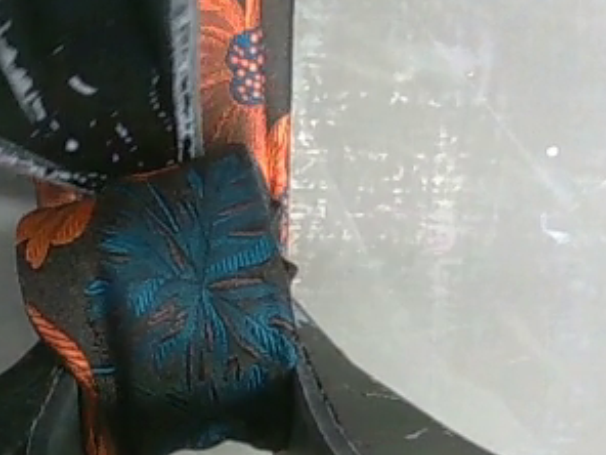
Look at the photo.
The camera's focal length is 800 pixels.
depth of the point at x=367, y=287 ... 16cm
the point at x=349, y=44 depth from viewpoint ... 15cm
the point at x=312, y=271 z distance from camera ... 16cm
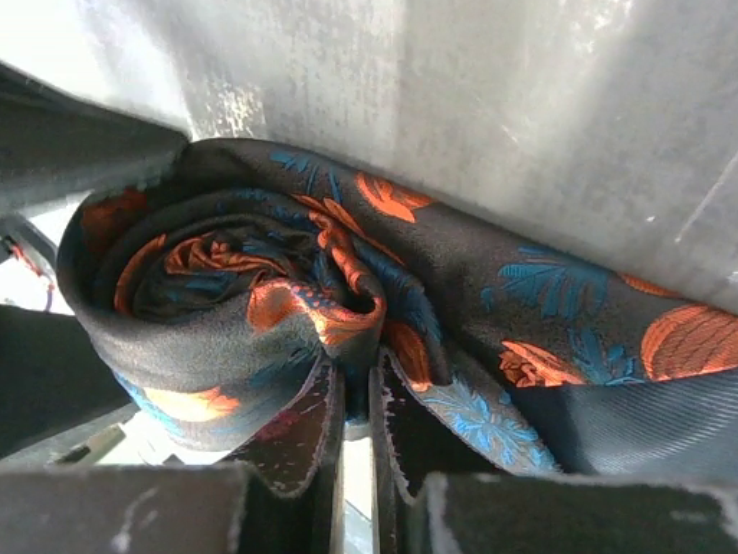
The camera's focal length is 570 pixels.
depth of the point at x=547, y=369 ... 11cm
the point at x=533, y=405 depth from viewpoint ... 12cm
the point at x=354, y=311 z distance from camera ... 12cm
